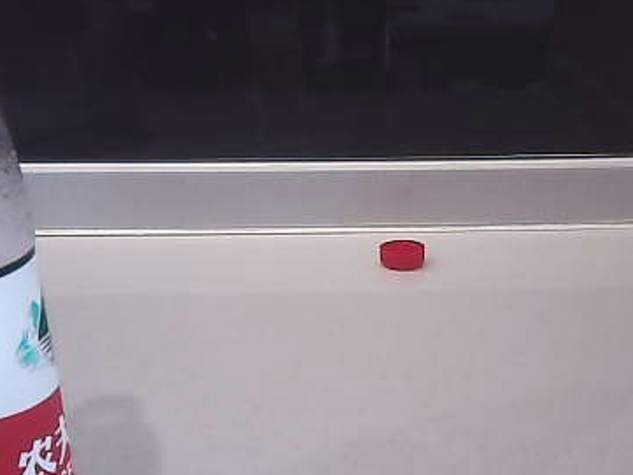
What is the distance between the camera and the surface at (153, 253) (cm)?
About 62.1 cm.

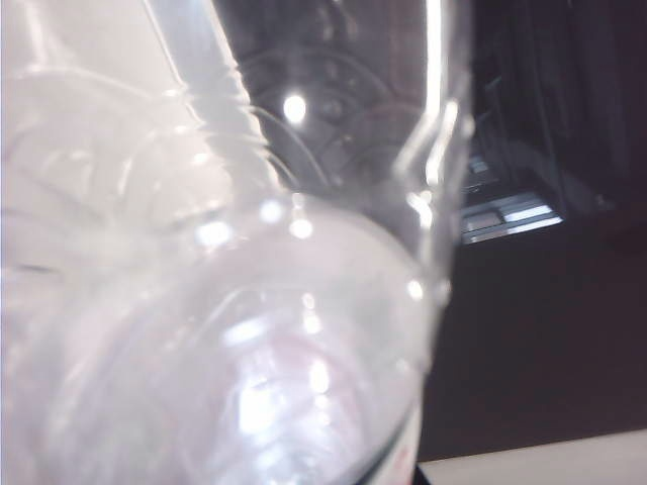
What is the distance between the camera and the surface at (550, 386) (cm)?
About 59.8 cm.

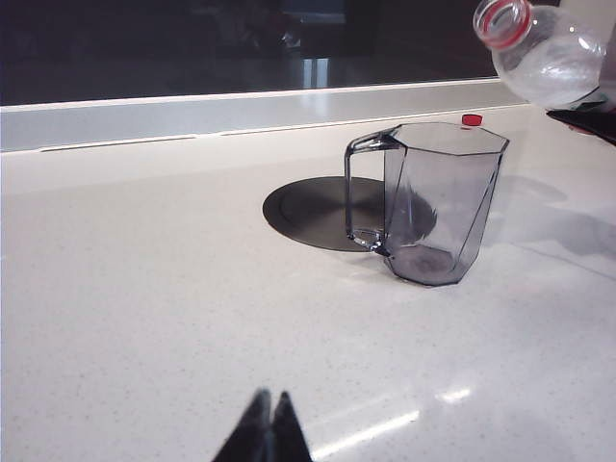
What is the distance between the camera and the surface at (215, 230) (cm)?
About 38.8 cm.

